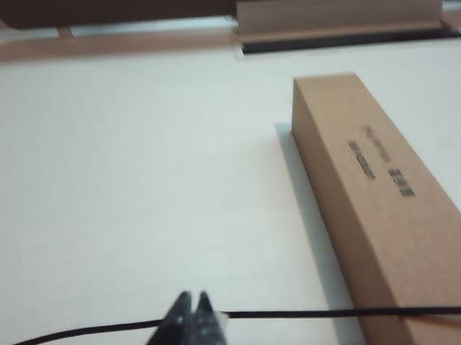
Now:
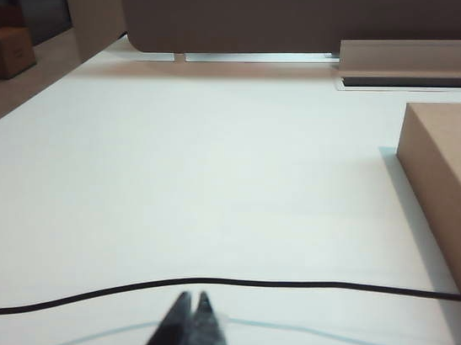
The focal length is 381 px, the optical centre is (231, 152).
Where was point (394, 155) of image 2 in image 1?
[289, 131]
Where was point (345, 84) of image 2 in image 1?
[245, 51]
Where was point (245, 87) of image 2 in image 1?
[139, 65]
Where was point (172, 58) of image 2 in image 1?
[56, 34]
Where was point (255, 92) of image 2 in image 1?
[150, 69]
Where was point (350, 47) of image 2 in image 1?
[247, 9]
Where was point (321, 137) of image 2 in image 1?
[218, 118]
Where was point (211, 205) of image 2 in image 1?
[95, 220]
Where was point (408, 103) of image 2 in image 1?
[294, 79]
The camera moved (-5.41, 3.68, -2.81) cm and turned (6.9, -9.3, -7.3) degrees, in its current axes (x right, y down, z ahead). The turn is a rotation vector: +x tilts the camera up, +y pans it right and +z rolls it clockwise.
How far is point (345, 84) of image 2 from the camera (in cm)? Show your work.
Same point in image 1: (245, 51)
Lens distortion: small
Corrected for the turn = (245, 51) rotated by (-6.9, 9.3, 7.3) degrees = (317, 104)
Parallax in x = 317 - 345 = -28 px
Pixels from centre = 317 - 231 = 86 px
Depth = (focal length · move right - pixels from centre · move ahead) / parallax = (381 · (-5.41) - 86 · (-2.81)) / (-28) = (-2061.21 - (-241.66)) / (-28) = -1819.55 / (-28) = 65.0 cm
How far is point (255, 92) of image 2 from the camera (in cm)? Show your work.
Same point in image 1: (150, 69)
Lens distortion: small
Corrected for the turn = (150, 69) rotated by (-6.9, 9.3, 7.3) degrees = (222, 112)
Parallax in x = 222 - 255 = -33 px
Pixels from centre = 222 - 231 = -9 px
Depth = (focal length · move right - pixels from centre · move ahead) / parallax = (381 · (-5.41) - (-9) · (-2.81)) / (-33) = (-2061.21 - 25.29) / (-33) = -2086.5 / (-33) = 63.2 cm
